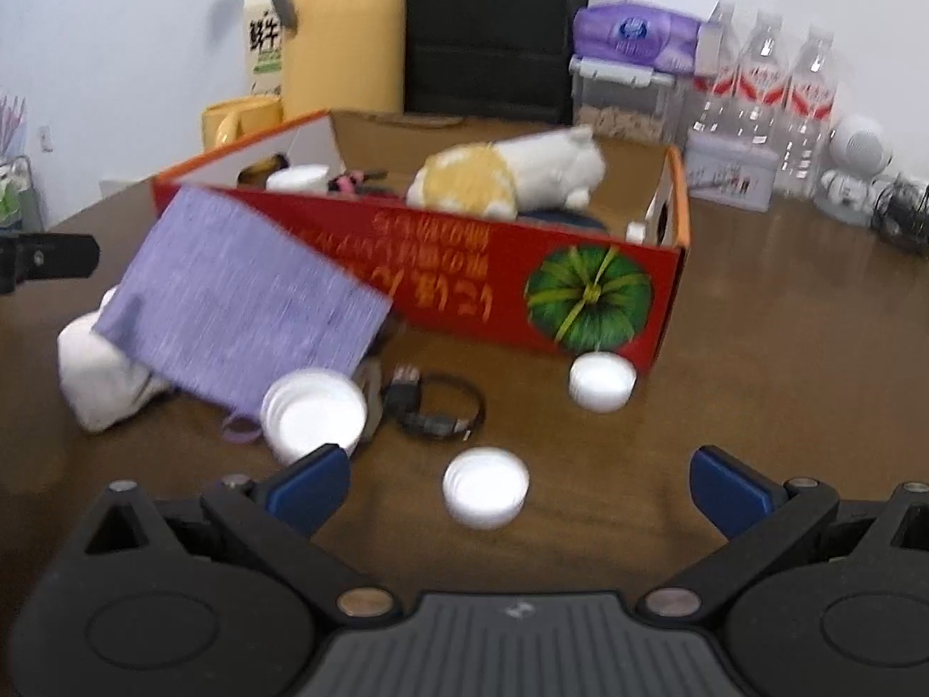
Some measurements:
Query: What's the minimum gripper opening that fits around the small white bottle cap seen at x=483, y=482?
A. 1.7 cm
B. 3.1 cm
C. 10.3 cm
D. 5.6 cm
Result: B
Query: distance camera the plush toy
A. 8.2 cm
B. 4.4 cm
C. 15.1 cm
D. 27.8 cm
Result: D
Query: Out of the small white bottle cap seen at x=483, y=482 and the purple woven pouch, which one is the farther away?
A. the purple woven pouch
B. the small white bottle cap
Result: A
